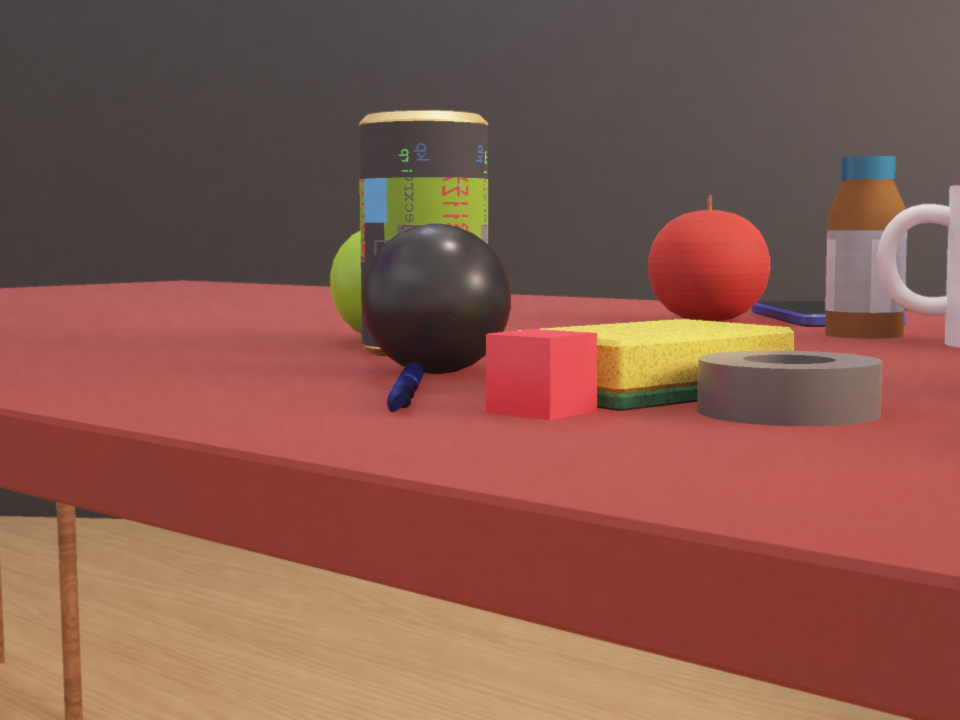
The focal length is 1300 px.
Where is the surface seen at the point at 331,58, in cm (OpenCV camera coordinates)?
(-38.8, -78.8, 339.8)

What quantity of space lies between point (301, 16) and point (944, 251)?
1.754m

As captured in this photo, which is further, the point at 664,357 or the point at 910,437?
the point at 664,357

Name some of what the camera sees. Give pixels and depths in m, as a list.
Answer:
- ball [435,297]: 0.545 m
- bottle [858,251]: 0.746 m

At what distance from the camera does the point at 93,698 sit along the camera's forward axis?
2.231 metres

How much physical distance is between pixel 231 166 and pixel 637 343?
3.119m

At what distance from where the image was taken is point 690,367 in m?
0.482

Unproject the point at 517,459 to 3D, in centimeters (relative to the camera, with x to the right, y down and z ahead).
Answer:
(1.1, 2.8, 37.0)

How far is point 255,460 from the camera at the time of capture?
1.245ft

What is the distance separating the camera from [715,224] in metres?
0.851

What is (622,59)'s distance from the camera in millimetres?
3313

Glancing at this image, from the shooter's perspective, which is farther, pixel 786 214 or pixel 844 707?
pixel 786 214

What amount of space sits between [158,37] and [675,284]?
2.883 m

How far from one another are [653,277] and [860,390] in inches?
17.59

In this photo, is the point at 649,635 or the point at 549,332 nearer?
the point at 649,635

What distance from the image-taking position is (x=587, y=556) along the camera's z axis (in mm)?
301

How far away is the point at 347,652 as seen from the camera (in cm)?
246.6

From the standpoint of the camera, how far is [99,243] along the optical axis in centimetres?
352.2
